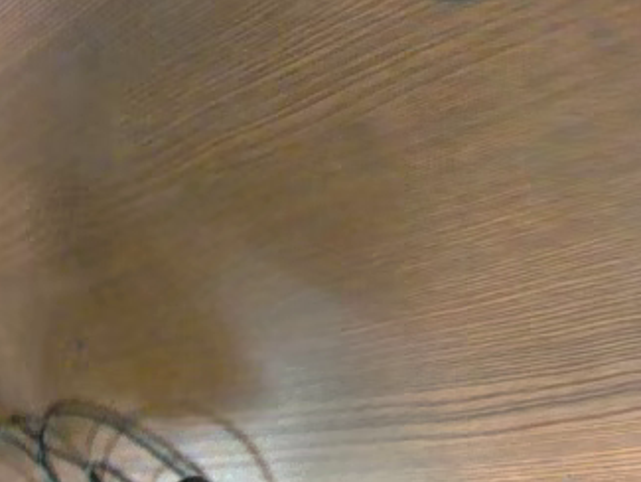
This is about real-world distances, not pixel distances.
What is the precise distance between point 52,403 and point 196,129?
26.1cm

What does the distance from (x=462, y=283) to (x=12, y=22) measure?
297mm

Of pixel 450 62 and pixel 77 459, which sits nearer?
pixel 450 62

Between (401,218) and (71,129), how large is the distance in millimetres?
210

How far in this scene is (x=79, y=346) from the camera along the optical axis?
1.478 ft

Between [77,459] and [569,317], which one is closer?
[569,317]

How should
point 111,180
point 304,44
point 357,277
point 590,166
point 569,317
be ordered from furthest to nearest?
point 111,180
point 357,277
point 304,44
point 569,317
point 590,166

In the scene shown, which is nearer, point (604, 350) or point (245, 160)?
point (604, 350)

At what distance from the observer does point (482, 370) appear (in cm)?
30.3

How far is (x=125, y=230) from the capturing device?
1.302ft

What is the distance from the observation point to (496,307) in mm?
291

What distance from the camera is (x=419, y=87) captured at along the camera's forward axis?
0.282 metres

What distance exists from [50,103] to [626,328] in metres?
0.339

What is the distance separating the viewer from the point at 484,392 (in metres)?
0.306

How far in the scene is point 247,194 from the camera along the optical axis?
1.130 feet

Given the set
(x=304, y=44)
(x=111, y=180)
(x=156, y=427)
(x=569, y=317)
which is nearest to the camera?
(x=569, y=317)

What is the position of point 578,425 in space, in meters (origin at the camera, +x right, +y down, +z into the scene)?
(0.122, 0.087, 0.286)

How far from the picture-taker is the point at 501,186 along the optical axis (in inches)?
10.80

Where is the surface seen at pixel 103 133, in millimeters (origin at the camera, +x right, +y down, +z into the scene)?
(-121, -60, 383)

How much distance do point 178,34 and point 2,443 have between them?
379 mm

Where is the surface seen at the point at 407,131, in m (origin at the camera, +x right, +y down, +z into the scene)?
(0.040, -0.049, 0.290)

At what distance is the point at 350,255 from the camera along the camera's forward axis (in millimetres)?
324

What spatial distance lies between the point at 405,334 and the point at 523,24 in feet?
0.507
